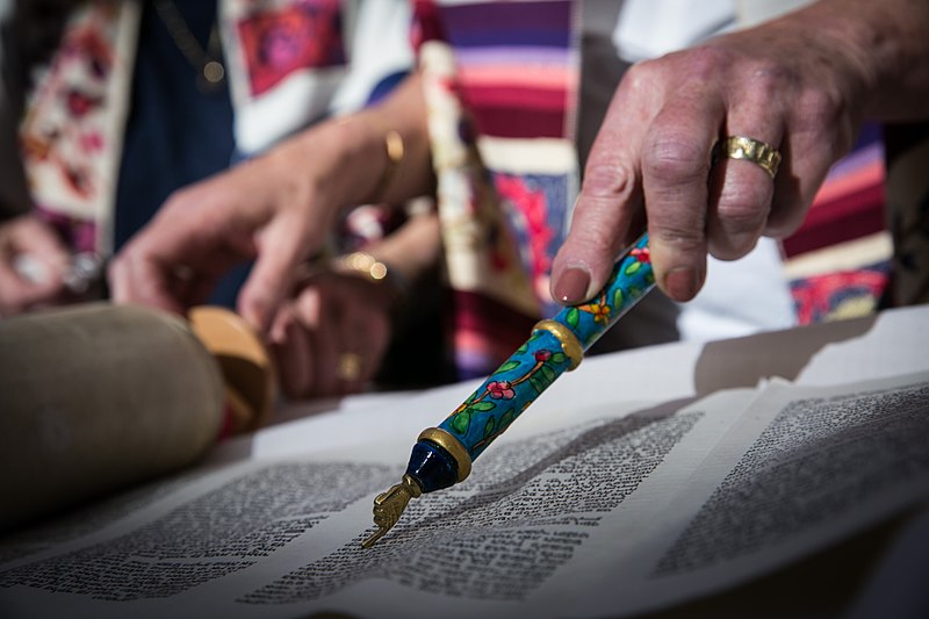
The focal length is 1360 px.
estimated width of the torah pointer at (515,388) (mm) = 17
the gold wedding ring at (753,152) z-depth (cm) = 50.0
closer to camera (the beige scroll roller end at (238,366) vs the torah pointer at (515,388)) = torah pointer
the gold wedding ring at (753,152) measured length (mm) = 22
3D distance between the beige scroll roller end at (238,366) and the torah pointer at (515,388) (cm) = 26.5
